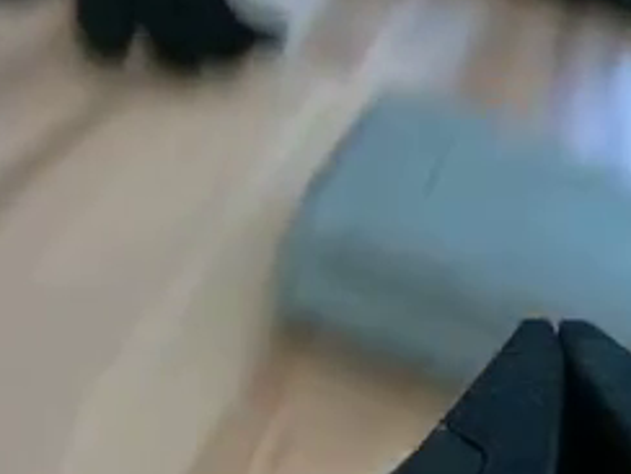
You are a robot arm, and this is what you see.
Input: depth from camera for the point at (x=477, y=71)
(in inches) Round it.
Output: 20 inches.
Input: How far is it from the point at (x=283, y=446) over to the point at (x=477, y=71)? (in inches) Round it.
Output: 13 inches.
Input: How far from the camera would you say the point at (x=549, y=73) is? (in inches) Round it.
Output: 21 inches.
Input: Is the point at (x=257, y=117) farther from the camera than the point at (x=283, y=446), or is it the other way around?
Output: The point at (x=257, y=117).
